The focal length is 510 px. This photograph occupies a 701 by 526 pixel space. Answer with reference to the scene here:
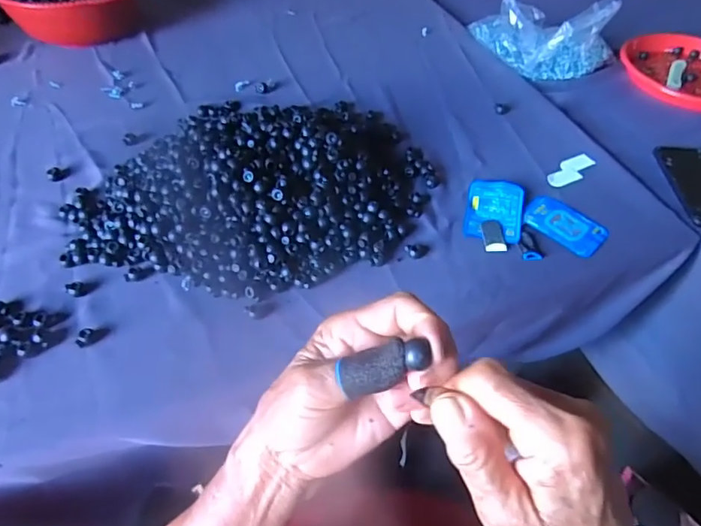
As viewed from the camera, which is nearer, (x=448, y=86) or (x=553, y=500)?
(x=553, y=500)

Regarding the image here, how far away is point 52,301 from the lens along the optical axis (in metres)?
0.520

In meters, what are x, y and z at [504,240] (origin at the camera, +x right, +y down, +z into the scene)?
(0.178, -0.025, 0.590)

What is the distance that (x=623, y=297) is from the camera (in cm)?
62.7

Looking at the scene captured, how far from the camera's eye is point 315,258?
55.4cm

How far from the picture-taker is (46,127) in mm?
716

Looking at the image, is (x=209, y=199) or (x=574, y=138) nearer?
(x=209, y=199)

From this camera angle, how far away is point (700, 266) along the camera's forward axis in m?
0.629

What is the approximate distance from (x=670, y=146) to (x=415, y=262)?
440 millimetres

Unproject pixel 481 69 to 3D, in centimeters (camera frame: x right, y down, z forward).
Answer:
(21.5, -31.3, 84.5)

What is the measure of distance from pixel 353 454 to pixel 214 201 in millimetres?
353

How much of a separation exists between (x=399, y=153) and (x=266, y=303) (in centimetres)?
28.4

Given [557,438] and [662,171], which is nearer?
[557,438]

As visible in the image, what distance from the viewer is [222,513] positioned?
11.14 inches

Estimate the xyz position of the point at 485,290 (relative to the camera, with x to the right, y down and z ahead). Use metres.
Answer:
(0.144, 0.030, 0.541)

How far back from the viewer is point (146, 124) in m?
0.724

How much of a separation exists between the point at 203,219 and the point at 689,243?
0.567 meters

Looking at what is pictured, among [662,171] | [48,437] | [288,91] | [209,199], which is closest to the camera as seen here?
[48,437]

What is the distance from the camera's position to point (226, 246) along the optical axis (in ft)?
1.772

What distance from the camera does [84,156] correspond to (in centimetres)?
67.8

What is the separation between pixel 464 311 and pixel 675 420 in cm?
43.5

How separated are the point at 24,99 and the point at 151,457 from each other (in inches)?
21.66

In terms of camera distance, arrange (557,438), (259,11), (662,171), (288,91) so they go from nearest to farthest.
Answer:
(557,438) → (662,171) → (288,91) → (259,11)
